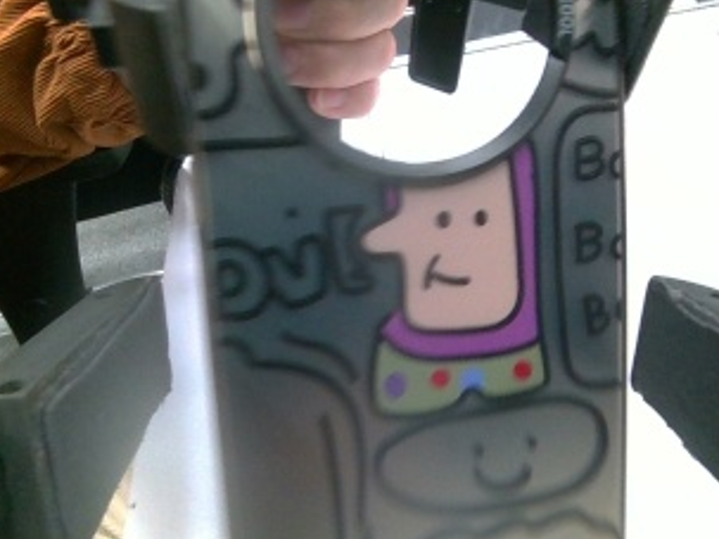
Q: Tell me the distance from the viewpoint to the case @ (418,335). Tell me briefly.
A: The distance from the camera to the case @ (418,335) is 8.1 centimetres.
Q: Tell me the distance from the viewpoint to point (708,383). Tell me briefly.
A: The distance from the camera to point (708,383) is 7.7 centimetres.
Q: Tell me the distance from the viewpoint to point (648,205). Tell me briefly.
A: The distance from the camera to point (648,205) is 26.8 centimetres.
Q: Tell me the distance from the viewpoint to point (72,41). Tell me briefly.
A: The distance from the camera to point (72,41) is 26.1 centimetres.
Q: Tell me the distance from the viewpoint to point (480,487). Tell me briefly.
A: The distance from the camera to point (480,487) is 8.1 centimetres.
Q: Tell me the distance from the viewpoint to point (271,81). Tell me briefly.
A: The distance from the camera to point (271,81) is 7.7 centimetres.
